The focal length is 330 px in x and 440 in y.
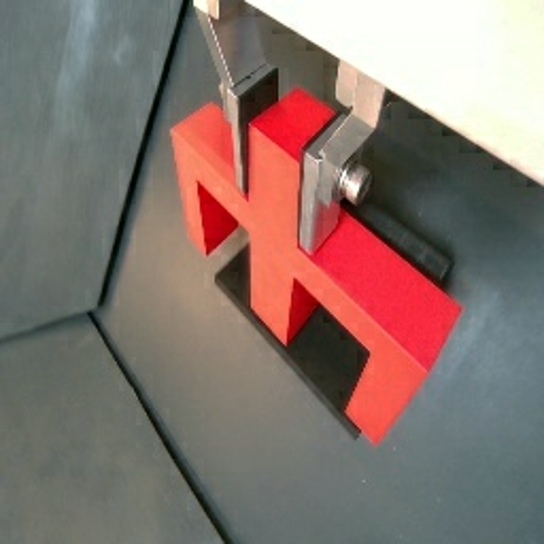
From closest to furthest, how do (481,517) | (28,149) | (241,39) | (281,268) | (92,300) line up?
1. (241,39)
2. (281,268)
3. (481,517)
4. (28,149)
5. (92,300)

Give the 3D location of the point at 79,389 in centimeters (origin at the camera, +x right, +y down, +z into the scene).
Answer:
(-19.0, 9.1, 33.5)

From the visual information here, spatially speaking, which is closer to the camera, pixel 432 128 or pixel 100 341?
pixel 432 128

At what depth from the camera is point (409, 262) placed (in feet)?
0.507

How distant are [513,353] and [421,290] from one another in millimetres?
79

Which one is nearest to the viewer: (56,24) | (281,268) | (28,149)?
(281,268)

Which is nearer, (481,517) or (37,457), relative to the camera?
(481,517)

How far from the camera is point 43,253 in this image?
0.334 metres

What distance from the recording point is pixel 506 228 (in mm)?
173

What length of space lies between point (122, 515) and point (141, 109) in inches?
10.66

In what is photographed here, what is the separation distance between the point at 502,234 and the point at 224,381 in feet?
0.683

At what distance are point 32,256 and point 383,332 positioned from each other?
13.82 inches

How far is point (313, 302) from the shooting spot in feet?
0.664

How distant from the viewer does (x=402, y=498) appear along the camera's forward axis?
7.99 inches

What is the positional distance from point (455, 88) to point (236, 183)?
106 millimetres

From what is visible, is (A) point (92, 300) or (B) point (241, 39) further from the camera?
(A) point (92, 300)

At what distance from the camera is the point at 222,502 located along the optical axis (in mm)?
281

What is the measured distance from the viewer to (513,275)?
0.172 meters

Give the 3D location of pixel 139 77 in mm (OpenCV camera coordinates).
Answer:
(-114, -131, 297)

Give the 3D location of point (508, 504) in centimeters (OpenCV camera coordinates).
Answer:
(12.9, 9.3, 17.5)

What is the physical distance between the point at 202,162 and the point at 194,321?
14.6cm

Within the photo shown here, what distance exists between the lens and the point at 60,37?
0.282m

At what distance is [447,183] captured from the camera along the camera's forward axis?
0.615ft
